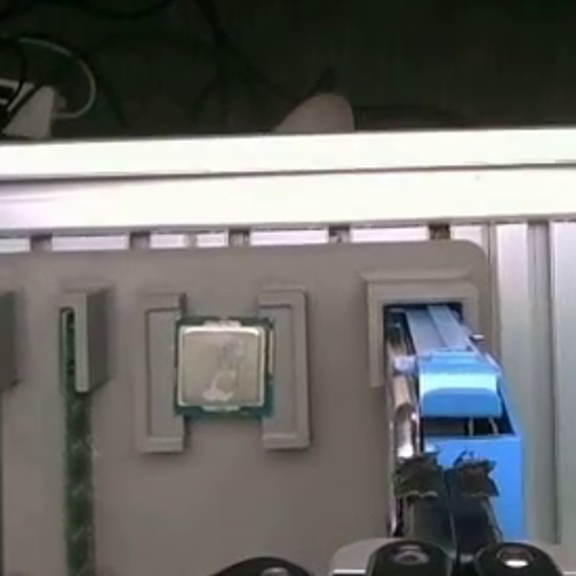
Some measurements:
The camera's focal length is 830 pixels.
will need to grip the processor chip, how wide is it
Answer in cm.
3.4
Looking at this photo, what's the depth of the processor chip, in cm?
30.7
